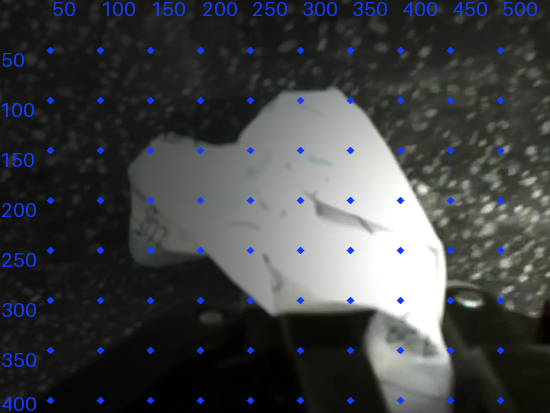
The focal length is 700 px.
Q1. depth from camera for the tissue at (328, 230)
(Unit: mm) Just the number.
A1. 130

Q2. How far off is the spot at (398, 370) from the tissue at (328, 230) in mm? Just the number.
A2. 28

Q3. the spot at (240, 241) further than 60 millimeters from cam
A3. Yep.

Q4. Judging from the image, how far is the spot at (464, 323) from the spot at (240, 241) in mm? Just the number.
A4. 41

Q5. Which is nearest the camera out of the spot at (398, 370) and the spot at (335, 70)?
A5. spot at (398, 370)

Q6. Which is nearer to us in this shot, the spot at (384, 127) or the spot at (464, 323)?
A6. spot at (464, 323)

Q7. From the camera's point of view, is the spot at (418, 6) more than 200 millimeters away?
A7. Nope.

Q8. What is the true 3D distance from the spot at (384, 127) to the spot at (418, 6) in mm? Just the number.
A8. 28

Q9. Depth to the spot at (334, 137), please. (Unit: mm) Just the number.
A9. 142

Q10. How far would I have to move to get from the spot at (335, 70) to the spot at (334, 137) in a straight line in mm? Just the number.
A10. 17

